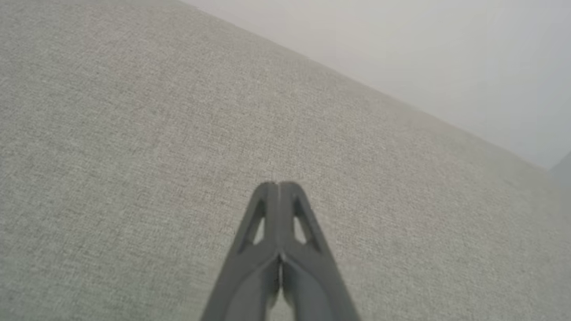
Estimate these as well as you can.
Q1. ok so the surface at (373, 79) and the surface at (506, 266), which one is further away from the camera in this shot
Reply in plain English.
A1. The farther one is the surface at (373, 79).

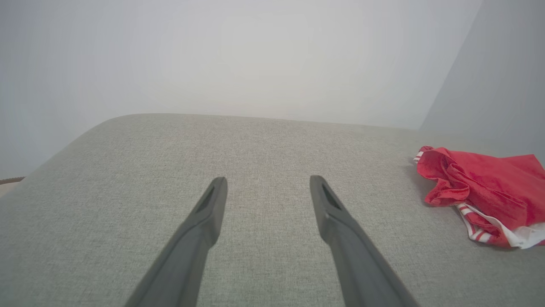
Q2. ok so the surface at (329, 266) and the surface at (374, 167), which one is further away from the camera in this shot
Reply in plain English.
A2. The farther one is the surface at (374, 167).

